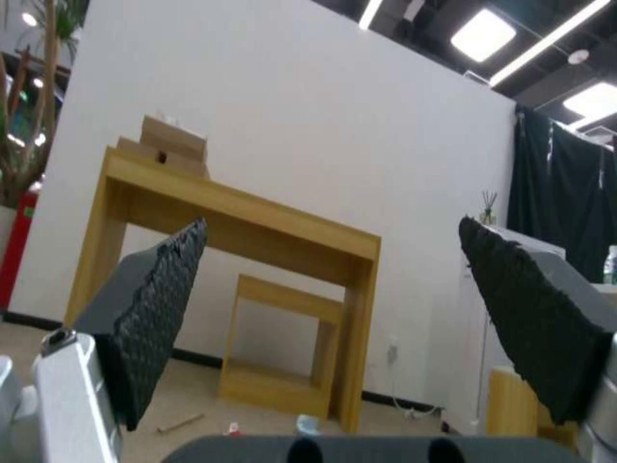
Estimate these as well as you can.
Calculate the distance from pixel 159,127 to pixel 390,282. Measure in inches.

66in

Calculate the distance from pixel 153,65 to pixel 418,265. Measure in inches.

84in

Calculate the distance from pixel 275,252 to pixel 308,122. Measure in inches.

32in

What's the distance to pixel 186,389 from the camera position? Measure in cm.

150cm

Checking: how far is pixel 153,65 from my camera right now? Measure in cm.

201cm

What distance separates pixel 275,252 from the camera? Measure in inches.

71in

